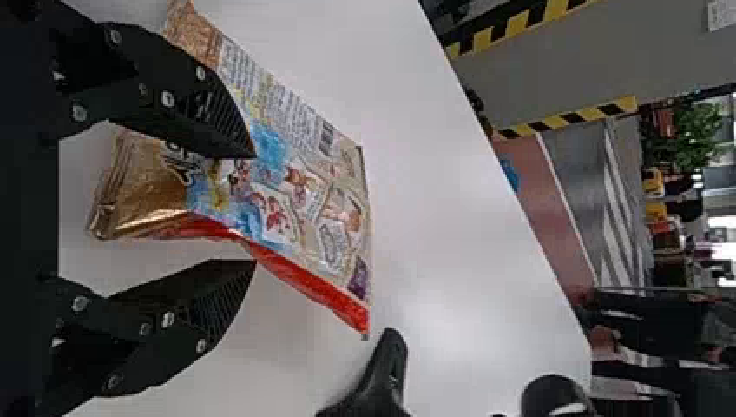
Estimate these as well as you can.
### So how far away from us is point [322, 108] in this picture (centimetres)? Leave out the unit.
35.1

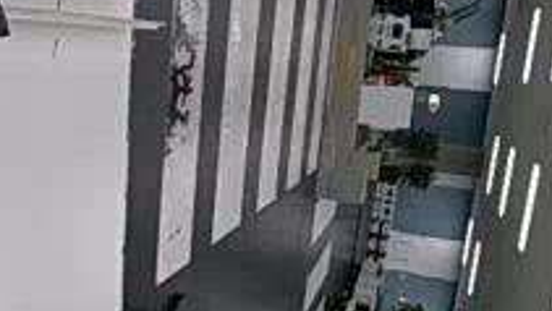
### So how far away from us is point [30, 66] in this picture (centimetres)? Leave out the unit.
46.6

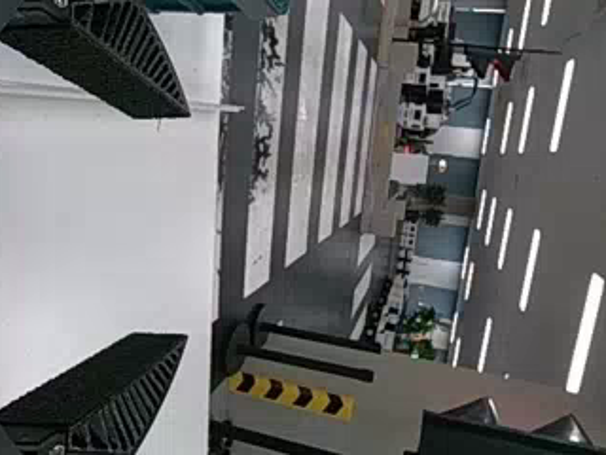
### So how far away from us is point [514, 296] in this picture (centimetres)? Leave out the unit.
662.1

